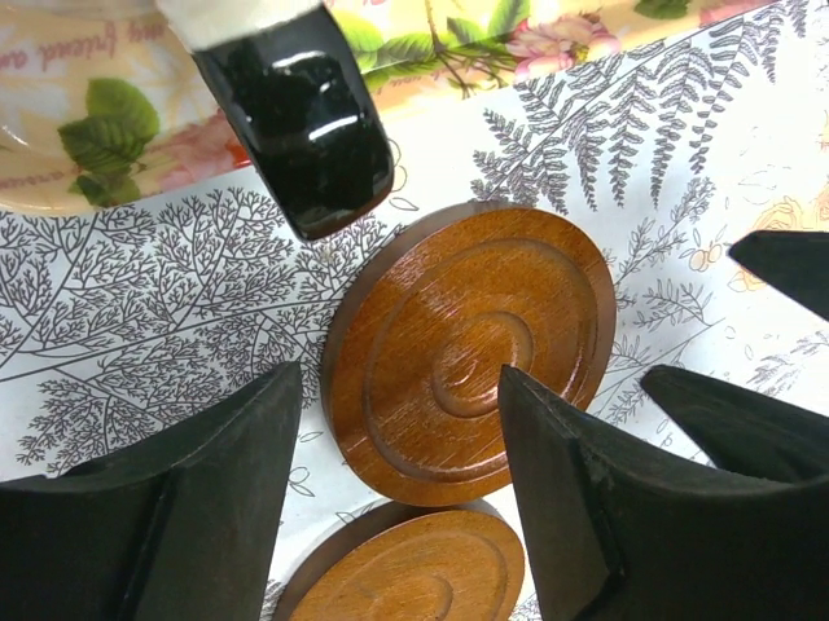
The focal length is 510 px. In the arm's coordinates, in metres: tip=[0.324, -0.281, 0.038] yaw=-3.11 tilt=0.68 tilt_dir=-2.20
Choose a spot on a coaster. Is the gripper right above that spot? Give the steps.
Coaster: at (487, 285)
Going straight down, the gripper lands at: (389, 366)
Error right in the image: about 0.034 m
Error up in the image: about 0.022 m
Image right, in the arm's axes = (cos(yaw), sin(yaw)) = (cos(-3.11), sin(-3.11)) = (-1.000, -0.032)
Image up, in the arm's axes = (-sin(yaw), cos(yaw)) = (0.032, -1.000)
Move = error right * image right + error up * image up = 0.034 * (-1.000, -0.032) + 0.022 * (0.032, -1.000) = (-0.033, -0.023) m
Target = tip + move = (0.324, -0.281) + (-0.033, -0.023) = (0.291, -0.304) m
Length of the move = sqrt((-0.033)^2 + (-0.023)^2) = 0.040 m
Lined up (within 0.02 m)? 0.040 >= 0.02, so no
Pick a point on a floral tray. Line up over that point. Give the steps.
Floral tray: at (82, 83)
Going straight down, the gripper lands at: (389, 366)
Error right in the image: about -0.067 m
Error up in the image: about 0.077 m
Image right, in the arm's axes = (cos(yaw), sin(yaw)) = (cos(-3.11), sin(-3.11)) = (-1.000, -0.032)
Image up, in the arm's axes = (-sin(yaw), cos(yaw)) = (0.032, -1.000)
Move = error right * image right + error up * image up = -0.067 * (-1.000, -0.032) + 0.077 * (0.032, -1.000) = (0.069, -0.075) m
Target = tip + move = (0.324, -0.281) + (0.069, -0.075) = (0.393, -0.356) m
Length of the move = sqrt(0.069^2 + (-0.075)^2) = 0.102 m
Lined up before the move (within 0.02 m)? 0.102 >= 0.02, so no
